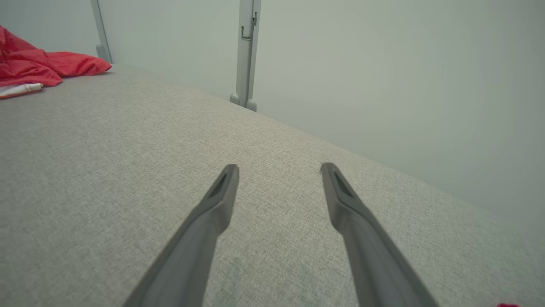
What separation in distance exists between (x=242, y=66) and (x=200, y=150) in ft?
1.737

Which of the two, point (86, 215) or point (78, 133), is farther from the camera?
point (78, 133)

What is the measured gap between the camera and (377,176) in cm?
24.9

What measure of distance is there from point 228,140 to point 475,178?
54.7cm

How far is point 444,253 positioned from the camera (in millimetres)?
169

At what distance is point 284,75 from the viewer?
2.022 ft

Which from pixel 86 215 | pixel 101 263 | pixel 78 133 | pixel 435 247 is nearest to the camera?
pixel 101 263

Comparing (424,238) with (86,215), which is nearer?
(86,215)

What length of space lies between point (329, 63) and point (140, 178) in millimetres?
499

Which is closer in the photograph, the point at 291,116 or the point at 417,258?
the point at 417,258

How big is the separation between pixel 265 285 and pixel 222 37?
724 mm

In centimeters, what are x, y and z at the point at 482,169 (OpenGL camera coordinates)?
(45.6, -3.6, -43.9)

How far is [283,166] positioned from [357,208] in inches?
6.10

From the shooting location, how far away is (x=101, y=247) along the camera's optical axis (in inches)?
5.20

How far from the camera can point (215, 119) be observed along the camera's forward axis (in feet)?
0.991

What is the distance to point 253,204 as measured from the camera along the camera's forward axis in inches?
7.01

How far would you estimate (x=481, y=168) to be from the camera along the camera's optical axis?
439 millimetres

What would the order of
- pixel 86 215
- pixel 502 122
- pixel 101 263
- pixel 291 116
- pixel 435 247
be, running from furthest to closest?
pixel 291 116 → pixel 502 122 → pixel 435 247 → pixel 86 215 → pixel 101 263

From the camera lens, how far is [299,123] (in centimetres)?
65.5

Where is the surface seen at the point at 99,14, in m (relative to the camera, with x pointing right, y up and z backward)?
(-0.870, 0.699, -1.017)

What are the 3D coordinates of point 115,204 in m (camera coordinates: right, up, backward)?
(-0.119, -0.040, -0.158)

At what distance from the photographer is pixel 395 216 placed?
19.6cm

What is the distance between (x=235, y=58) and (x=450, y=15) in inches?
21.51
